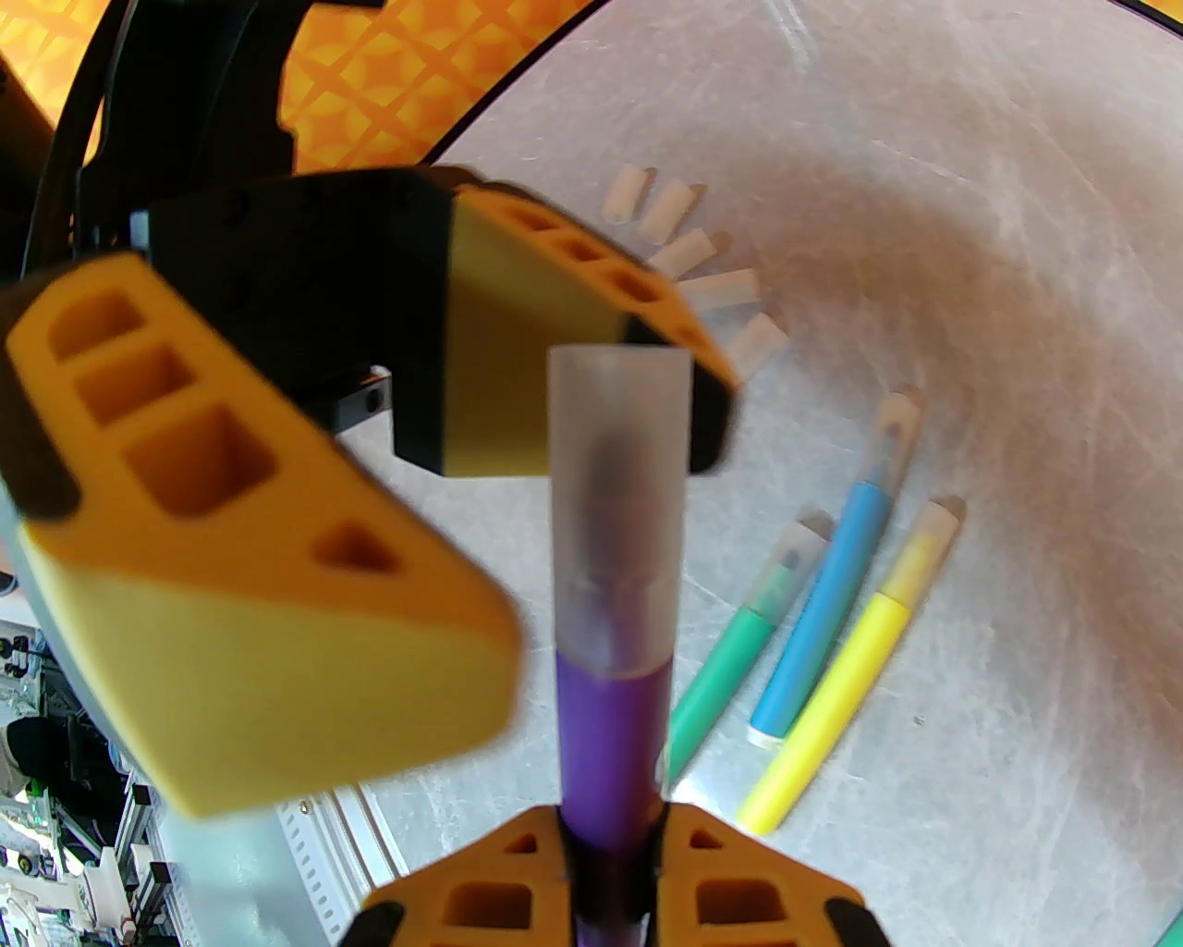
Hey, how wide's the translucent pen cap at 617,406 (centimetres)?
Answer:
Approx. 1.4 centimetres.
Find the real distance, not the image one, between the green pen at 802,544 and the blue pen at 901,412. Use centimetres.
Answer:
Approx. 6.4 centimetres.
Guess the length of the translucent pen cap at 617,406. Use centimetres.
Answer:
Approx. 3.6 centimetres.
